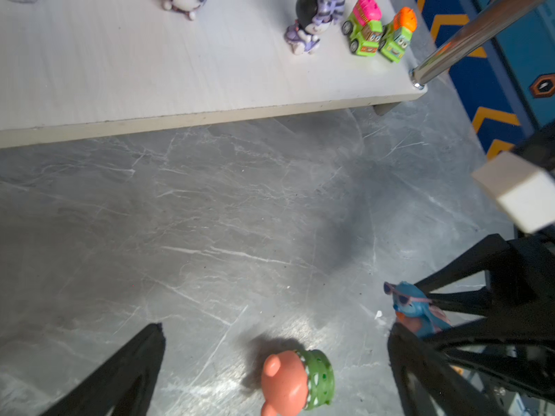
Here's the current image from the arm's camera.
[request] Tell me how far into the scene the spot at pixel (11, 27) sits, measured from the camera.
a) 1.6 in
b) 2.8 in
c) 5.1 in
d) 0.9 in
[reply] c
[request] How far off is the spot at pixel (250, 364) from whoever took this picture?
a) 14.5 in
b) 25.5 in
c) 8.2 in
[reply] c
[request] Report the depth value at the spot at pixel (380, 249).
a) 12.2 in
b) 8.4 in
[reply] a
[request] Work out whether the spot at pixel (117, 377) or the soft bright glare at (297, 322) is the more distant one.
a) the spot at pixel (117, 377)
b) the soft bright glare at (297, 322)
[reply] b
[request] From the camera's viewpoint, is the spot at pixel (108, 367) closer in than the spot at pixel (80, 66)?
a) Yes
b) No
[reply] a
